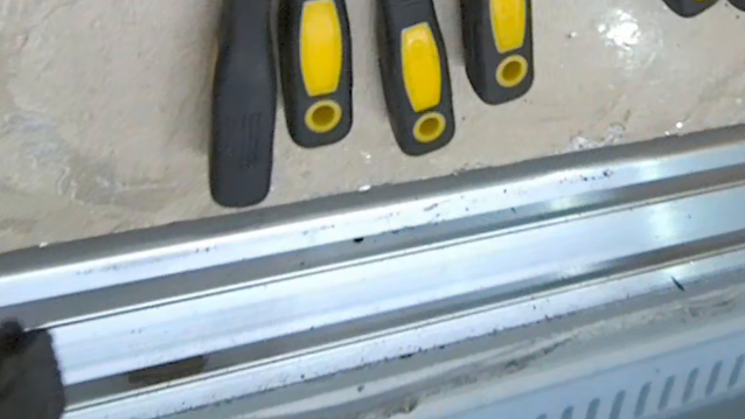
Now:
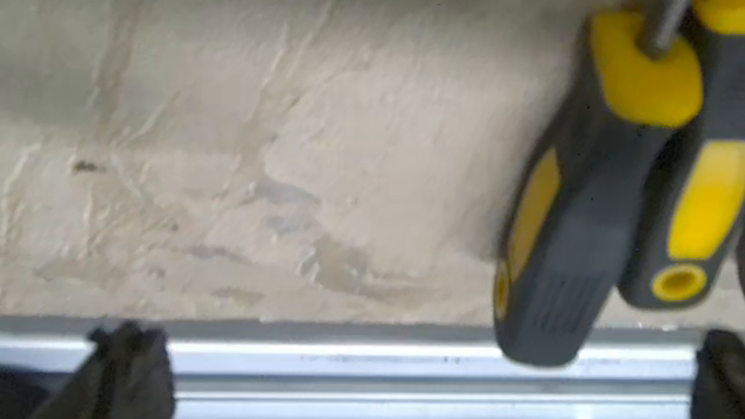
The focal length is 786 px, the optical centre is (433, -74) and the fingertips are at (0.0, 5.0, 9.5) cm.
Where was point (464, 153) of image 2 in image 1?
[164, 62]
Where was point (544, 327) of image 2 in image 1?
[234, 166]
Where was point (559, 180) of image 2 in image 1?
[218, 51]
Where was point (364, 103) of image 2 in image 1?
[79, 32]
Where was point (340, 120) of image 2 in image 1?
[64, 49]
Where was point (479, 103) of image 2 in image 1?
[163, 19]
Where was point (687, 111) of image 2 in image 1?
out of view
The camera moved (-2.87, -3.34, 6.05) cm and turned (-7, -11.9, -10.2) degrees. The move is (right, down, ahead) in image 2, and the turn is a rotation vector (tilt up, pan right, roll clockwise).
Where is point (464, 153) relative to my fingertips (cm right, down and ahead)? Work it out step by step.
In image 1: (164, 62)
Lens distortion: small
Corrected for the turn = (164, 62) rotated by (7, 11.9, 10.2) degrees = (328, -72)
Shift in y = -72 - 153 = -225 px
Pixels from centre = -72 - (-74) = 2 px
Depth = (focal length * move down - pixels from centre * move ahead) / shift = (786 * (-3.34) - 2 * 6.05) / (-225) = (-2625.24 - 12.1) / (-225) = -2637.34 / (-225) = 11.7 cm
Right of the camera ≈ 0.5 cm
Down from the camera ≈ 3.2 cm
From the fingertips = (right, down, depth) - fingertips = (0.5, 3.2, 11.7) - (0.0, 5.0, 9.5) = (0.5, -1.8, 2.2) cm
Between the fingers? no
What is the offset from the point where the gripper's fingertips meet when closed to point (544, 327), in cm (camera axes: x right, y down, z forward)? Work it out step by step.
In image 1: (234, 166)
Lens distortion: small
Corrected for the turn = (234, 166) rotated by (7, 11.9, 10.2) degrees = (375, 36)
Shift in y = 36 - 327 = -291 px
Pixels from centre = 36 - (-74) = 110 px
Depth = (focal length * move down - pixels from centre * move ahead) / shift = (786 * (-3.34) - 110 * 6.05) / (-291) = (-2625.24 - 665.5) / (-291) = -3290.74 / (-291) = 11.3 cm
Right of the camera ≈ 1.6 cm
Down from the camera ≈ 5.4 cm
From the fingertips = (right, down, depth) - fingertips = (1.6, 5.4, 11.3) - (0.0, 5.0, 9.5) = (1.6, 0.4, 1.8) cm
Between the fingers? maybe
